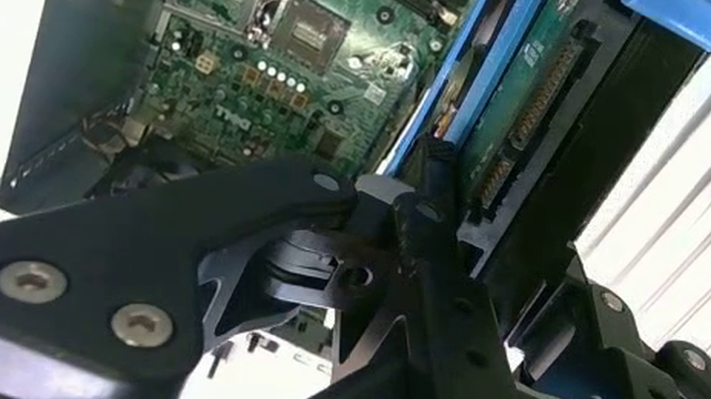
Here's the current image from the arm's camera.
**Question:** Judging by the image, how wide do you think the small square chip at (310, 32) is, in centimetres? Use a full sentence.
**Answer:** From the image, the width of the small square chip at (310, 32) is estimated at 4.2 cm.

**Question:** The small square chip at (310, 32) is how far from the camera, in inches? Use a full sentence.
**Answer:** From where the picture was taken, the small square chip at (310, 32) is about 16.0 in away.

